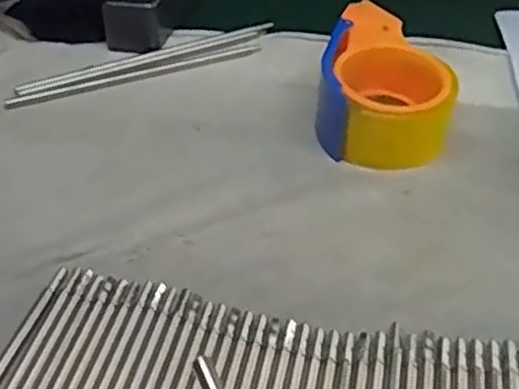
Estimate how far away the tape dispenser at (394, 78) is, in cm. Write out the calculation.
Edges: (365, 0), (365, 167)
Actual size ~ 12.4 cm
Size in the image = 167 - 0 = 167 px
Focal length ~ 730 px
Depth = focal length * actual size / size in the image = 730 * 12.4 / 167 = 54.2 cm
